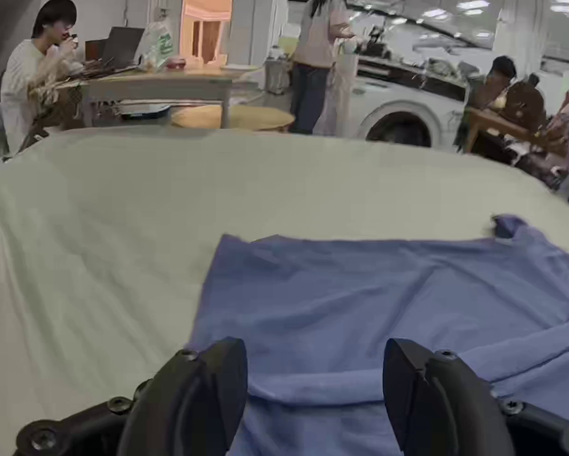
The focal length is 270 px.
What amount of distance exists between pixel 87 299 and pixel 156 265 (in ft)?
0.30

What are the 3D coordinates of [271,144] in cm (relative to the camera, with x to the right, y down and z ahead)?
(-3.8, -22.3, 69.9)

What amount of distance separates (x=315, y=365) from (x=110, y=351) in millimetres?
181

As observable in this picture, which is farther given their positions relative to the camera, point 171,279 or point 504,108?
point 504,108

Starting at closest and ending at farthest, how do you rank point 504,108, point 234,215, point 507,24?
point 234,215
point 504,108
point 507,24

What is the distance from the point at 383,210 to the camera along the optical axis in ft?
1.44

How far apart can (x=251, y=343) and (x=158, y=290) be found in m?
0.12

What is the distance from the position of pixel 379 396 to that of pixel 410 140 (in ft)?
4.10

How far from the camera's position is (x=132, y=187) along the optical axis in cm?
43.7

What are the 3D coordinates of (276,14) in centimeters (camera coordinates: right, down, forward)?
(-29.0, -472.2, 473.7)

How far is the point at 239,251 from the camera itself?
11.67 inches

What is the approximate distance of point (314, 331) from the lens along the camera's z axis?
0.23 m

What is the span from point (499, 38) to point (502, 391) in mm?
7356

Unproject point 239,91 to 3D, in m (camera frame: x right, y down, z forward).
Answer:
(-0.936, -2.673, 4.815)

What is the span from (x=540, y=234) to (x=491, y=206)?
166 millimetres

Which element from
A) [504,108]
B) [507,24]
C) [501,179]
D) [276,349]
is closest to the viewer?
[276,349]

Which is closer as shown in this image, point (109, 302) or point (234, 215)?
point (109, 302)

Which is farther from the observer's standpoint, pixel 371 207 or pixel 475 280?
pixel 371 207

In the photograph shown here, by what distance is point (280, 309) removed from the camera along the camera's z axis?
244 millimetres

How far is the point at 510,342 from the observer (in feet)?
0.68

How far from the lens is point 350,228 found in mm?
385

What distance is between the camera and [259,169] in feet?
1.78

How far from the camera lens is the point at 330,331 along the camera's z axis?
0.23 meters
